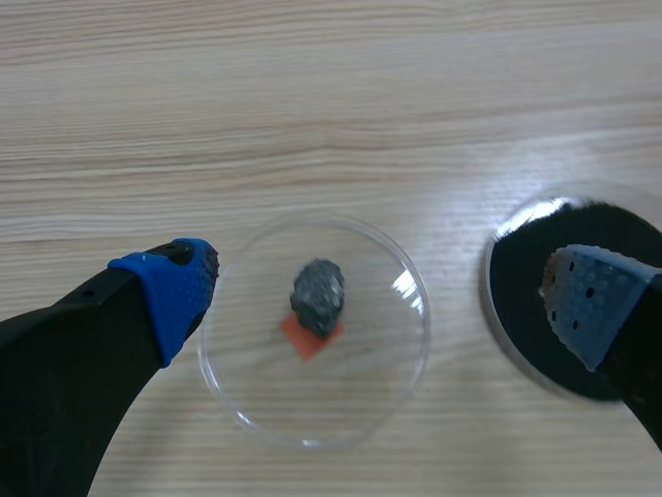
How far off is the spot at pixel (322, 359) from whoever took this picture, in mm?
Estimated at 162 mm.
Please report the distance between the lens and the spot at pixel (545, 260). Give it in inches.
Somewhere near 6.7 in.
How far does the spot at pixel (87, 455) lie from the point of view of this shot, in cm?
It's roughly 7.1 cm from the lens.
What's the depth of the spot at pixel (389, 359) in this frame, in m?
Roughly 0.161 m from the viewpoint.
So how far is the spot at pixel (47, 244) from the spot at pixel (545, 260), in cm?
Approximately 22.2 cm.
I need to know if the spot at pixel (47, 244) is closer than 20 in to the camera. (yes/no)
Yes.
